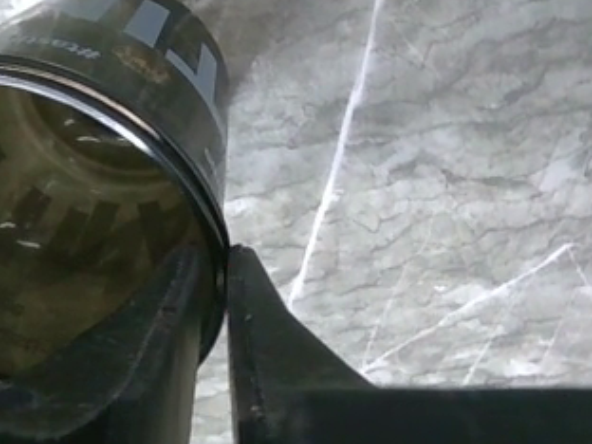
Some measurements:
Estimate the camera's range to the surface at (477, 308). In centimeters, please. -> The surface at (477, 308) sits about 28 cm away.
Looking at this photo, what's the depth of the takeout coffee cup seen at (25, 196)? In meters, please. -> It's roughly 0.20 m from the lens.
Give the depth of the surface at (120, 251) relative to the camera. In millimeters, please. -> Close to 204 mm.
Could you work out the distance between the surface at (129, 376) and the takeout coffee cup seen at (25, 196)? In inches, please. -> About 5 in.
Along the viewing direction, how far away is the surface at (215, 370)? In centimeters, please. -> Somewhere near 31 cm.
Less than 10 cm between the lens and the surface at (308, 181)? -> Nope
